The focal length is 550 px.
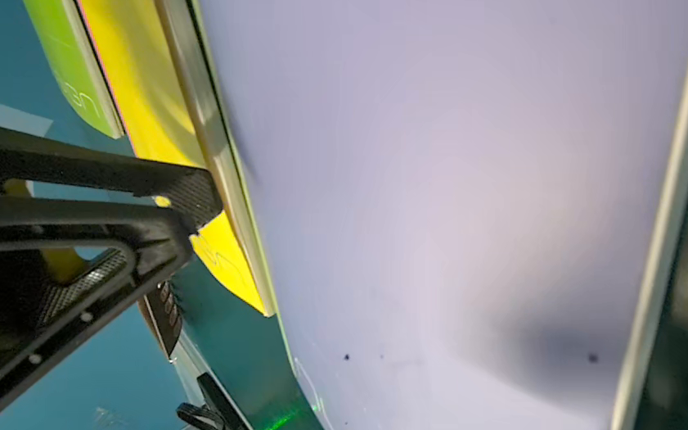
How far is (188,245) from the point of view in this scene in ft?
0.579

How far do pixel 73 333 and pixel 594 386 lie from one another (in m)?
0.136

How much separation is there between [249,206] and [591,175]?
0.500 feet

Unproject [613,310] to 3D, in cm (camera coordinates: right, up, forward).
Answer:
(4.1, -1.4, 7.7)

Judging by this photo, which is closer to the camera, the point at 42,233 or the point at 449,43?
the point at 449,43

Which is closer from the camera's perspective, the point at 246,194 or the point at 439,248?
the point at 439,248

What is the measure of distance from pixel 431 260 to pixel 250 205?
10.4 cm

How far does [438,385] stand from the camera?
0.446 ft

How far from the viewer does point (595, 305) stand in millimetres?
79

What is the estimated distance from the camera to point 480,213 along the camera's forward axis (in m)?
0.093

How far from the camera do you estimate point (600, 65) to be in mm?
62

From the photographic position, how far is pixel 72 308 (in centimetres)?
16.4

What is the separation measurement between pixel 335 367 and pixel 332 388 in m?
0.017

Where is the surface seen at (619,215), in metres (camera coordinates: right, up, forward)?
(0.038, 0.000, 0.069)

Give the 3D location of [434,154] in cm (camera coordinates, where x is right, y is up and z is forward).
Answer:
(1.7, 1.0, 9.8)

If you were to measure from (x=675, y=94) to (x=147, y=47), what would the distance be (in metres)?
0.191

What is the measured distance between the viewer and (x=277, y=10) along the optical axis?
0.125 meters

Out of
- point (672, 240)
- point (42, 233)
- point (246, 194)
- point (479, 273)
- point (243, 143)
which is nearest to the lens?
point (672, 240)

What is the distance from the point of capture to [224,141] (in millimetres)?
203

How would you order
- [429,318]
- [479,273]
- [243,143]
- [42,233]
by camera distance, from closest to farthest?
[479,273], [429,318], [42,233], [243,143]

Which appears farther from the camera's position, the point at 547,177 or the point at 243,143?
the point at 243,143

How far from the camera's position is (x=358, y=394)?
19.3 cm

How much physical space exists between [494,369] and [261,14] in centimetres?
9.0
